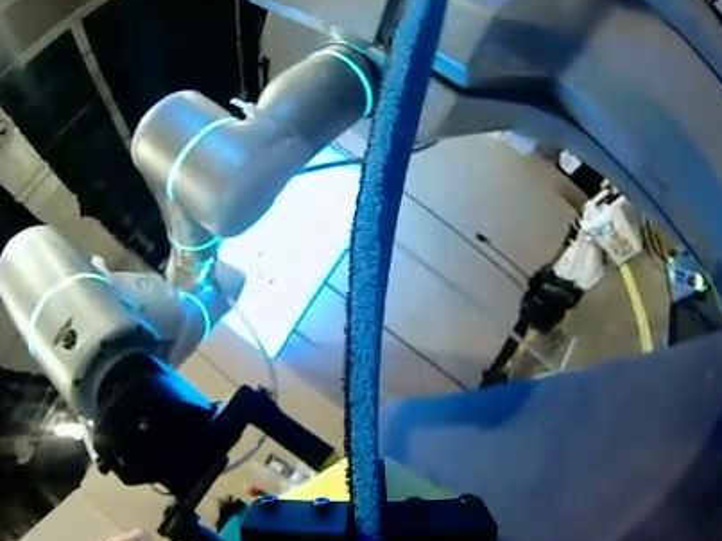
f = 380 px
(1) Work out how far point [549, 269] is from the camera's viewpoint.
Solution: 2.19m.
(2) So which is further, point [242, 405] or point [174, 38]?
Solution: Point [174, 38].
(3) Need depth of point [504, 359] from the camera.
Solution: 2.29m.
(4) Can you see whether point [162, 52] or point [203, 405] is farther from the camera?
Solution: Point [162, 52].
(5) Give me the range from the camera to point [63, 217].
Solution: 3.59m.
